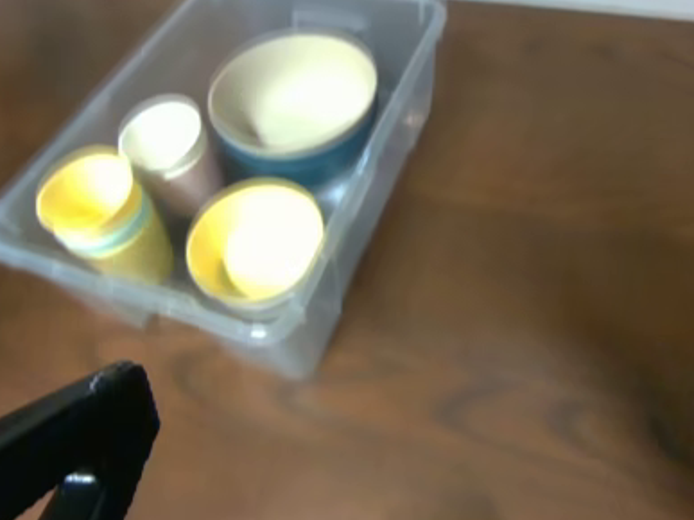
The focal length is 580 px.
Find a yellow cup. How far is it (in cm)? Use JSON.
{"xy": [95, 207], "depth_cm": 49.2}
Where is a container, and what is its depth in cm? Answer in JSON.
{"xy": [242, 6], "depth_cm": 65.8}
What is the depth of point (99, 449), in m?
0.09
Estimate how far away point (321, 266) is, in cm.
42.8
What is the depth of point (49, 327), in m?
0.55
